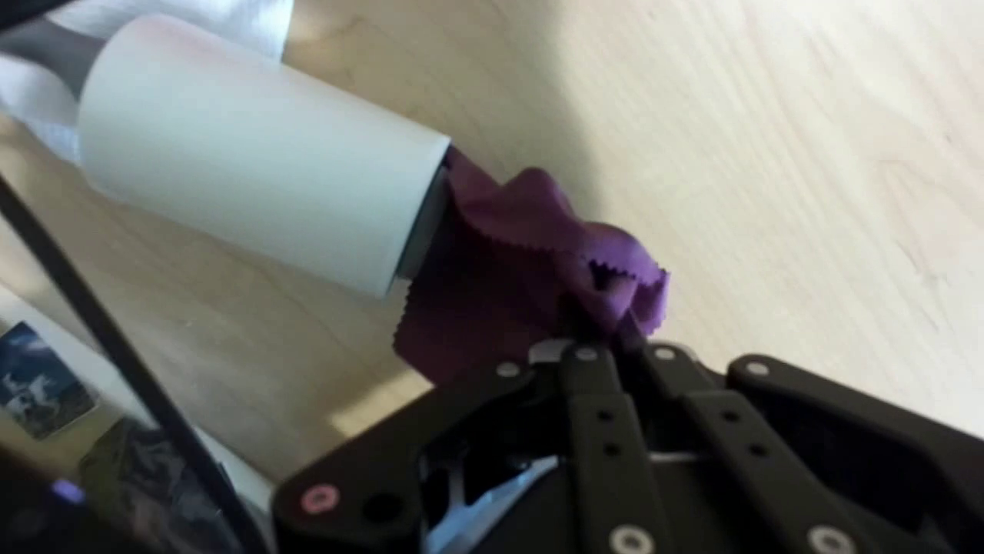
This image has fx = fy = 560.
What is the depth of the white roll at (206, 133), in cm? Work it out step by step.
Physical span ≈ 10.7 cm
Endpoints: (89, 84), (416, 222)
Apparent span = sqrt((416 - 89)^2 + (222 - 84)^2) = 355 px
Depth = focal length * physical span / apparent span = 560 * 10.7 / 355 = 16.9 cm
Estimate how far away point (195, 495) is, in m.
0.26
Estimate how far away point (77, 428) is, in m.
0.27
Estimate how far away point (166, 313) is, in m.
0.27
